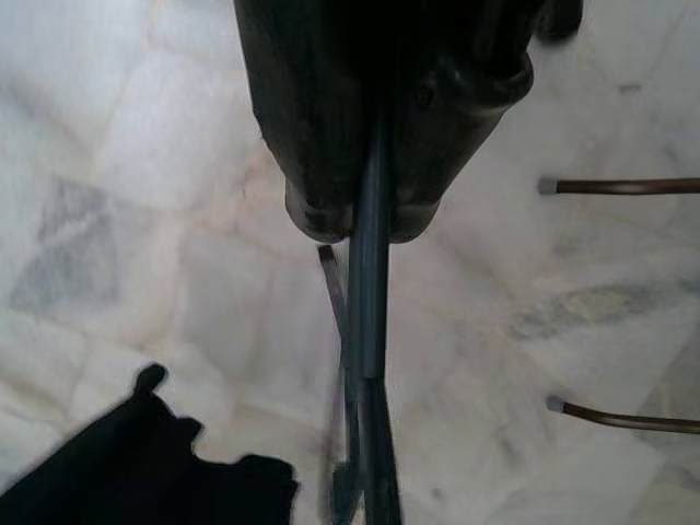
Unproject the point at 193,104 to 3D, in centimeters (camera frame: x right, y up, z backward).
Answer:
(-22.3, 22.7, -60.5)

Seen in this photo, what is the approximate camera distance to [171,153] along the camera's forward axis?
623 millimetres

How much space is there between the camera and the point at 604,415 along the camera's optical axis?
2.313 ft

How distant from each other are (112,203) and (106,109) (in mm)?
132

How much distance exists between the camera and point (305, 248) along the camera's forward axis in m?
0.67

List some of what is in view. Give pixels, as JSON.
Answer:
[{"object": "thin dark hanger", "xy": [369, 329]}]

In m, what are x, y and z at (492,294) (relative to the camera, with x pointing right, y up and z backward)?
(0.226, -0.045, -0.704)

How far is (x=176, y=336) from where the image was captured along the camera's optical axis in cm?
70.5

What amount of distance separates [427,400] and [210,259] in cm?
43.9

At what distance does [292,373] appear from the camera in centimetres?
73.4

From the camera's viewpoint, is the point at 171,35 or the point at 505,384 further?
the point at 505,384

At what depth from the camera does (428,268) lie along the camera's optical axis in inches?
26.96

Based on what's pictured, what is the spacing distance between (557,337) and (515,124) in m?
0.36

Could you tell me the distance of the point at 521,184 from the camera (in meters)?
0.65

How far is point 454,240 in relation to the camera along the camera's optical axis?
2.207 feet

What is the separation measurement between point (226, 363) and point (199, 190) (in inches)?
11.29
